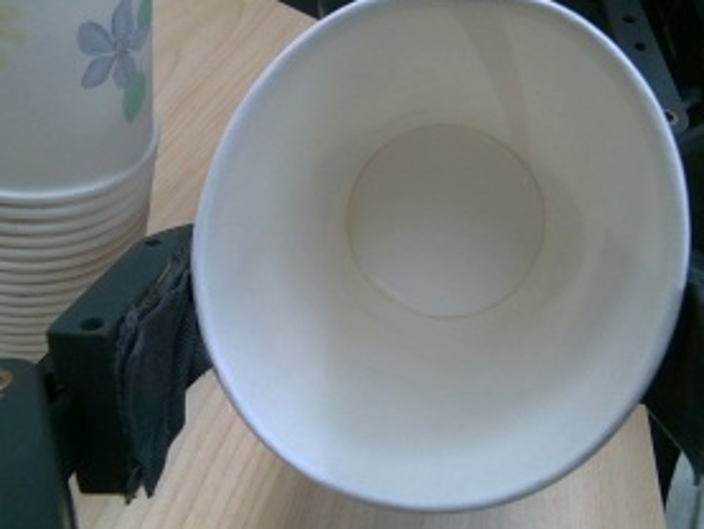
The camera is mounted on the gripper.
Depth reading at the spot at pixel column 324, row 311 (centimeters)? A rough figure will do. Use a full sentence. The depth of the spot at pixel column 324, row 311 is 11 cm.
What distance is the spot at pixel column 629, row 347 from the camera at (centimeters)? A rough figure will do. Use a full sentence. Relative to the camera, the spot at pixel column 629, row 347 sits at a depth of 8 cm.
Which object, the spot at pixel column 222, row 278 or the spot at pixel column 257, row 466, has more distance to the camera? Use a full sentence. Checking the spot at pixel column 222, row 278 against the spot at pixel column 257, row 466, the farther from the camera turns out to be the spot at pixel column 257, row 466.
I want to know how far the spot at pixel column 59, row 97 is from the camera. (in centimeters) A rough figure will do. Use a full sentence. Measured from the camera, the spot at pixel column 59, row 97 is 13 cm away.
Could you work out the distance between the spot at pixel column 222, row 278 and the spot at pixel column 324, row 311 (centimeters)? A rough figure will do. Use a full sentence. The real-world distance between the spot at pixel column 222, row 278 and the spot at pixel column 324, row 311 is approximately 3 cm.
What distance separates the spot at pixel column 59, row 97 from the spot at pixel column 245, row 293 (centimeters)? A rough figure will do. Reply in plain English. Straight-line distance, the spot at pixel column 59, row 97 to the spot at pixel column 245, row 293: 8 cm.
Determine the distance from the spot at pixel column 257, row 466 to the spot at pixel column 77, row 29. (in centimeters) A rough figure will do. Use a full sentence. The distance of the spot at pixel column 257, row 466 from the spot at pixel column 77, row 29 is about 16 cm.
